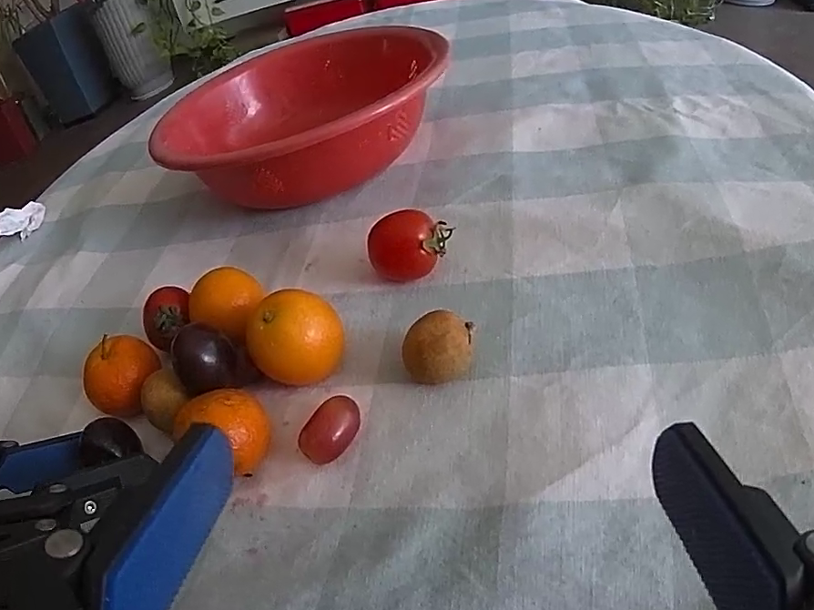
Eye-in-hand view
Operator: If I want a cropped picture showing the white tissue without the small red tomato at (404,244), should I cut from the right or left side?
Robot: Right.
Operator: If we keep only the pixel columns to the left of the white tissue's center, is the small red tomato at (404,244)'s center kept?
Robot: No.
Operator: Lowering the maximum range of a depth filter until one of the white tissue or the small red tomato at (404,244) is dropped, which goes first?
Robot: The white tissue.
